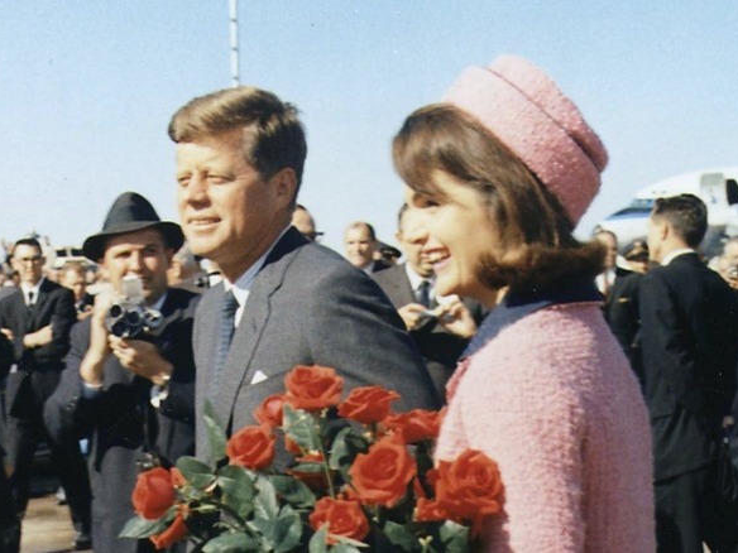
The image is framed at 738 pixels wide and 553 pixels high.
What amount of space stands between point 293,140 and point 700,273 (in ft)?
10.9

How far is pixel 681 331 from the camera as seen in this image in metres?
5.67

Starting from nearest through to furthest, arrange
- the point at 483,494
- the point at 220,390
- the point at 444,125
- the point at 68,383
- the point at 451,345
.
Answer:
the point at 483,494, the point at 444,125, the point at 220,390, the point at 68,383, the point at 451,345

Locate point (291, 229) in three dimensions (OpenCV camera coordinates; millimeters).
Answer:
(-219, -133, 3071)

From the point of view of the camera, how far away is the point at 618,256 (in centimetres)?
1067

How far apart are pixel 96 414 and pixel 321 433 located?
2.57 meters

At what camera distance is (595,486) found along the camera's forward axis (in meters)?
1.65

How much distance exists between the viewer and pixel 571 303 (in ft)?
5.70

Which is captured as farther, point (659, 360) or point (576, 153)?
point (659, 360)

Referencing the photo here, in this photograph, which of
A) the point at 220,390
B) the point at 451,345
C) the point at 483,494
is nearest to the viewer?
the point at 483,494

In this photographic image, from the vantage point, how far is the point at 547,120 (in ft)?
5.91

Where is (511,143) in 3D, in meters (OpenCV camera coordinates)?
(0.23, -0.22, 1.78)

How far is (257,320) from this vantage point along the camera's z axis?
2.76m

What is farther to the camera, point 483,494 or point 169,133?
point 169,133

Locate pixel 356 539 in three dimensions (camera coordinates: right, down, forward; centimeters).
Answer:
(-2, 38, 156)

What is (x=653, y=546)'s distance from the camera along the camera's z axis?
5.78ft

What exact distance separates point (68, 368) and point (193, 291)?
79cm

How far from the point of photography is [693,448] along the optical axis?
5604 millimetres

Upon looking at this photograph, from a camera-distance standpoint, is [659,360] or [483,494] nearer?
[483,494]

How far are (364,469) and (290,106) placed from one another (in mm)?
1814

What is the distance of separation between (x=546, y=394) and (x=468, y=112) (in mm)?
516

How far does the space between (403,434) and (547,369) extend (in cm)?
27

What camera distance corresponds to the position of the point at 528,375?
63.3 inches
